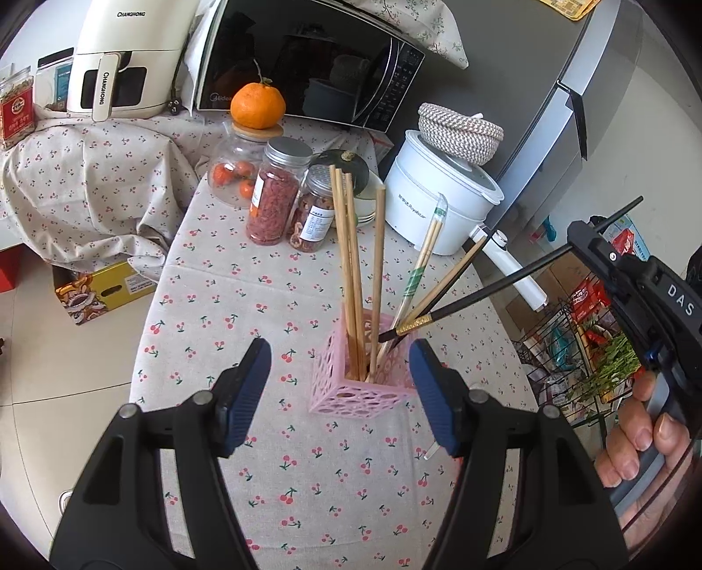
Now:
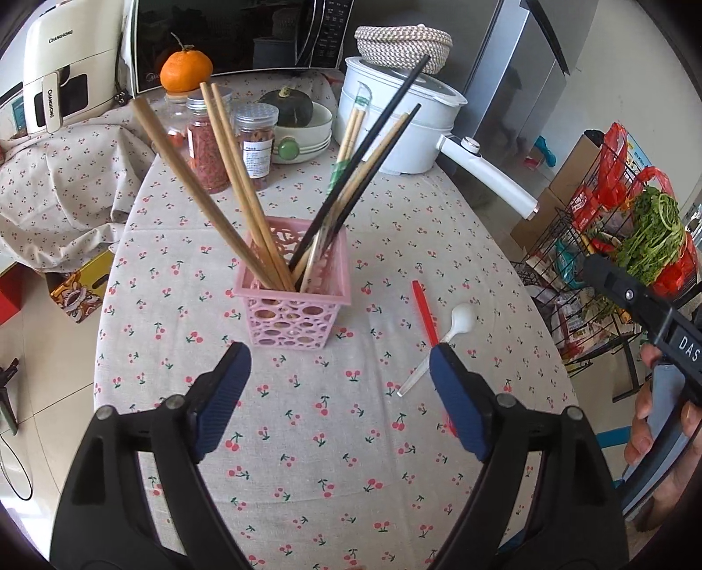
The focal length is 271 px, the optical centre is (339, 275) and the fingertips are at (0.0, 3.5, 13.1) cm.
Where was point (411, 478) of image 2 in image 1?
[429, 524]
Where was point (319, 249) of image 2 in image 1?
[392, 342]
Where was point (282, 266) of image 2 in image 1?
[363, 356]
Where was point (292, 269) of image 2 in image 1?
[368, 357]
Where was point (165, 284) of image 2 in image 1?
[217, 337]
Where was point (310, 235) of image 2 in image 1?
[389, 330]
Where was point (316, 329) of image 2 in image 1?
[378, 407]
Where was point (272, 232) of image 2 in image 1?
[363, 324]
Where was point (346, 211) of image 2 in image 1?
[421, 313]
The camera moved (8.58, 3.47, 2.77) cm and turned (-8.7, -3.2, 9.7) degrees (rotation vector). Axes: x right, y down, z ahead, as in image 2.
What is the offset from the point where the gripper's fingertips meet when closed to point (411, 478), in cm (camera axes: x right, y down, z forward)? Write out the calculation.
Match in image 1: (429, 524)
Lens distortion: too large to triangulate
Estimated depth ≈ 18.9 cm
Right of the camera ≈ 6.7 cm
Down from the camera ≈ 18.5 cm
Offset = (right, down, depth) - fingertips = (6.7, 18.5, 18.9) - (0.0, 3.5, 13.1) = (6.7, 15.0, 5.8) cm
Between the fingers? no
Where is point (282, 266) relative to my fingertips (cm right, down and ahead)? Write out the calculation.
Match in image 1: (363, 356)
Lens distortion: small
With the camera's turn undone = (363, 356) rotated by (8.7, 3.2, -9.7) degrees = (387, 307)
Shift in x = 387 - 282 = 105 px
Pixels from centre = 387 - 339 = 48 px
Depth = (focal length · move right - pixels from centre · move ahead) / shift = (271 · 8.58 - 48 · 2.77) / 105 = (2325.18 - 132.96) / 105 = 2192.22 / 105 = 20.9 cm
Right of the camera = (x - centre x) · depth / focal length = (282 - 339) · 20.9 / 271 = -4.4 cm
Down from the camera = (y - centre y) · depth / focal length = (266 - 275) · 20.9 / 271 = -0.7 cm
Offset = (right, down, depth) - fingertips = (-4.4, -0.7, 20.9) - (0.0, 3.5, 13.1) = (-4.4, -4.2, 7.8) cm
Between the fingers? no
